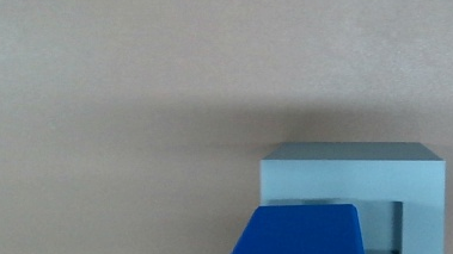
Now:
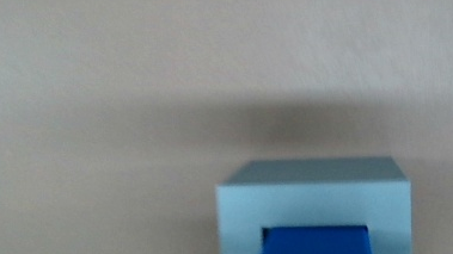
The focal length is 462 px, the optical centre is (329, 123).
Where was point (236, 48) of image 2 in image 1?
[275, 33]
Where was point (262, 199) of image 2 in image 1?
[302, 174]
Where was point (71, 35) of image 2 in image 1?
[118, 16]
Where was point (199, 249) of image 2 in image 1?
[231, 226]
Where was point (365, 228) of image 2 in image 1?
[400, 205]
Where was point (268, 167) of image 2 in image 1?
[303, 148]
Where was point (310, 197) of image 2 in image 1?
[348, 173]
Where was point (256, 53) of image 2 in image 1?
[294, 39]
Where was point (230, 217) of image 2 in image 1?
[271, 190]
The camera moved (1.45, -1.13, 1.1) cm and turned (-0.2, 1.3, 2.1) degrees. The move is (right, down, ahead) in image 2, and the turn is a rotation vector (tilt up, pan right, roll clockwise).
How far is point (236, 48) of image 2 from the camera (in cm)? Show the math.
Same point in image 1: (275, 33)
Lens distortion: small
Corrected for the turn = (275, 33) rotated by (0.2, -1.3, -2.1) degrees = (261, 33)
Parallax in x = 261 - 236 = 25 px
Pixels from centre = 261 - 329 = -68 px
Depth = (focal length × move right - pixels from centre × move ahead) / parallax = (462 × 1.45 - (-68) × 1.1) / 25 = (669.9 - (-74.8)) / 25 = 744.7 / 25 = 29.8 cm
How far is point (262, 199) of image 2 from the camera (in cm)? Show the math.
Same point in image 1: (302, 174)
Lens distortion: small
Corrected for the turn = (302, 174) rotated by (0.2, -1.3, -2.1) degrees = (293, 174)
Parallax in x = 293 - 262 = 31 px
Pixels from centre = 293 - 329 = -36 px
Depth = (focal length × move right - pixels from centre × move ahead) / parallax = (462 × 1.45 - (-36) × 1.1) / 31 = (669.9 - (-39.6)) / 31 = 709.5 / 31 = 22.9 cm
